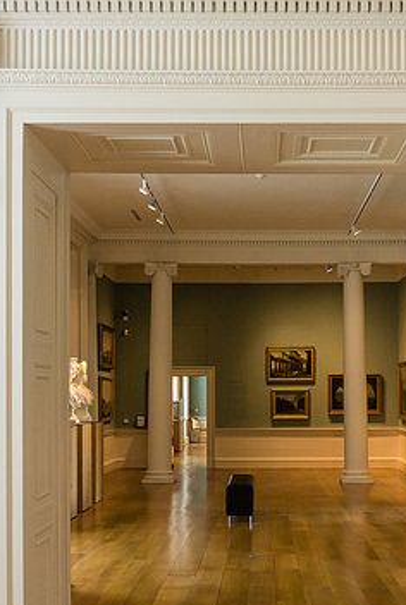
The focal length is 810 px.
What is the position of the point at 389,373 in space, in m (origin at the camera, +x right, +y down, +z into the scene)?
(4.46, 1.70, 19.19)

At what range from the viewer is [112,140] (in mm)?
4151

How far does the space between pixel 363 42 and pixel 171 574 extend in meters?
5.54

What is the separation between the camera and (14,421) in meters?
3.70

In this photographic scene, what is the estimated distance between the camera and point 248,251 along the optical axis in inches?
562

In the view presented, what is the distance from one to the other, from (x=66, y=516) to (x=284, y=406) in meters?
15.1

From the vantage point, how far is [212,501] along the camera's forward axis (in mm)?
13043

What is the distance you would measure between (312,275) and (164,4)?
1442 centimetres

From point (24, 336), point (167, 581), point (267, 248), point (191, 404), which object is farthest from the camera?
point (191, 404)

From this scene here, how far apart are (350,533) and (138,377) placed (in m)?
9.97

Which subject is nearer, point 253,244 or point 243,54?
point 243,54

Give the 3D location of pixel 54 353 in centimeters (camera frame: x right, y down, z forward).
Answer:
(-79, 27, 436)

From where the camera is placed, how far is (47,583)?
159 inches

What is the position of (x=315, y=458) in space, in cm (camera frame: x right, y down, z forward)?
(268, 370, 1900)

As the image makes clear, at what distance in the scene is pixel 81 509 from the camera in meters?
11.7

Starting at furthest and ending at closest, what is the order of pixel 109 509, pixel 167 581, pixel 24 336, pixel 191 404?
pixel 191 404, pixel 109 509, pixel 167 581, pixel 24 336

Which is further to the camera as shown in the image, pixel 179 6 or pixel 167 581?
pixel 167 581

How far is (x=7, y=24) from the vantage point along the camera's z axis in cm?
382

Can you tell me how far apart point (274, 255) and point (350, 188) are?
136 inches

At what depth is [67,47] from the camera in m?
3.84

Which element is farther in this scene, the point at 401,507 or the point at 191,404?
the point at 191,404

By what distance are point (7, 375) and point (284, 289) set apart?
633 inches

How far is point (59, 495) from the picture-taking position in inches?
171
